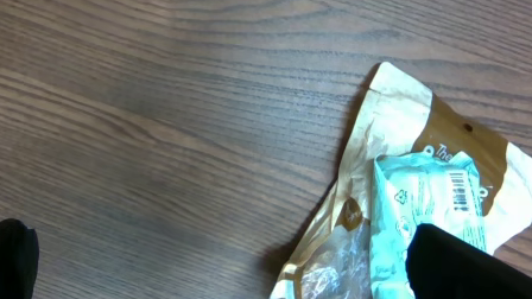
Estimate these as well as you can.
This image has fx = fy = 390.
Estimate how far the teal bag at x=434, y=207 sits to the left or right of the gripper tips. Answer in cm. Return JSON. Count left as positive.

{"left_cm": -13.6}

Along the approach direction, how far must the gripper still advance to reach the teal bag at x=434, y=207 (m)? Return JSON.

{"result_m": 0.116}

